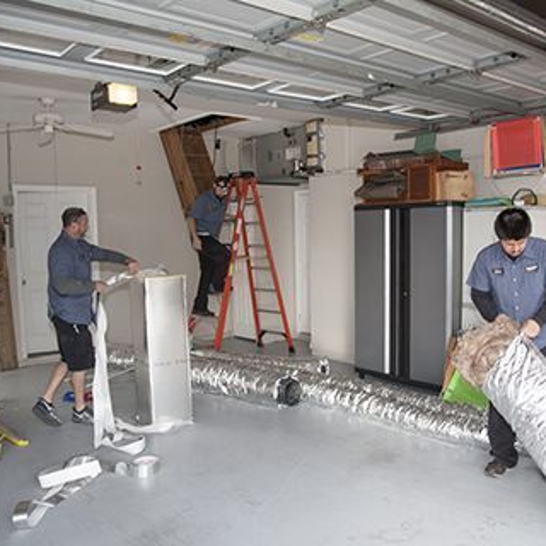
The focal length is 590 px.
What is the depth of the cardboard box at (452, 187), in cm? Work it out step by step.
Endpoints: (435, 185), (473, 185)
Physical span ≈ 32.6 cm
Span in pixels = 473 - 435 = 38 px
Depth = focal length * physical span / span in pixels = 590 * 32.6 / 38 = 506.2 cm
